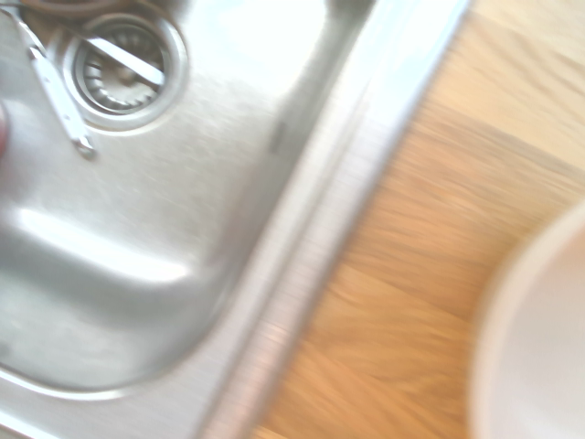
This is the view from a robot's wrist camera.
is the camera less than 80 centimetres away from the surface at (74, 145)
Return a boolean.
true
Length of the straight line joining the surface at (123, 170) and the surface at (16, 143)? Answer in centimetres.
9.5 centimetres
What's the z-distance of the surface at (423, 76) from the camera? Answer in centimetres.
30.1 centimetres
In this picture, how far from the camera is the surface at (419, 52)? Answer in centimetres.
30.0 centimetres
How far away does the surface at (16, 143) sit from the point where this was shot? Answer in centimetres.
48.0 centimetres
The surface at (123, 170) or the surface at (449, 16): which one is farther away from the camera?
the surface at (123, 170)
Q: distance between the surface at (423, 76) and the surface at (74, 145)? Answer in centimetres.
31.3 centimetres
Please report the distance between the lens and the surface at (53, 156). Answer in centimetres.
48.0 centimetres
